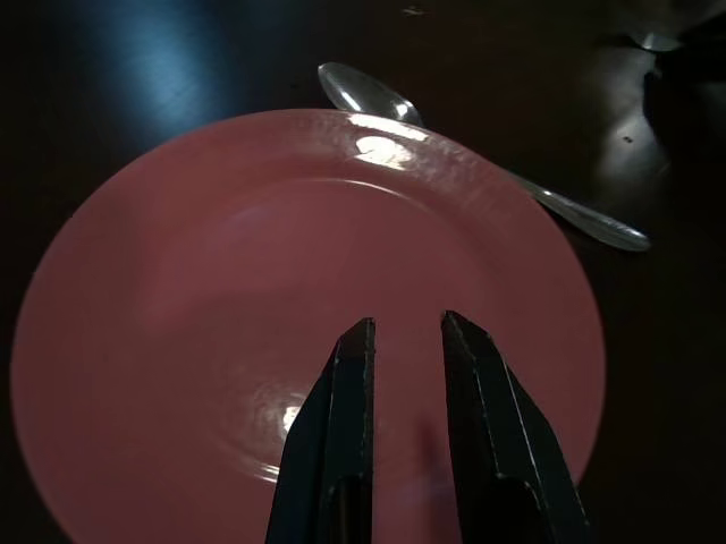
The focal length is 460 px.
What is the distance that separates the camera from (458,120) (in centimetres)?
26.5

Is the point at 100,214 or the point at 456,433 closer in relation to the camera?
the point at 456,433

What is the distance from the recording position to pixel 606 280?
210mm

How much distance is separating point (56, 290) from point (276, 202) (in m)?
0.093

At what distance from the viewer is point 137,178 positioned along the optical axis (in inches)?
7.60

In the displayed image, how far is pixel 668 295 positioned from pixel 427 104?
0.163 m

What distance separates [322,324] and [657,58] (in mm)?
333

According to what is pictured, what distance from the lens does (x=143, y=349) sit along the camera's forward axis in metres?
0.164

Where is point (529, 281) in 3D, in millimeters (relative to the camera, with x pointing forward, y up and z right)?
(190, -4, 68)

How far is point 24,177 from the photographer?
8.16 inches

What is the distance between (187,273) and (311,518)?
145mm

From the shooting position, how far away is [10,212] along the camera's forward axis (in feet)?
0.638

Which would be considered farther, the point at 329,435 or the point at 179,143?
the point at 179,143

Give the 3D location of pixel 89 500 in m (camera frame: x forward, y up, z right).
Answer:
(0.129, -0.065, -0.079)

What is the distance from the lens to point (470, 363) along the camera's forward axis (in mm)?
85

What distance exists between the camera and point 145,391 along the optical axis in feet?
0.510

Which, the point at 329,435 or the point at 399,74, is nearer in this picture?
the point at 329,435
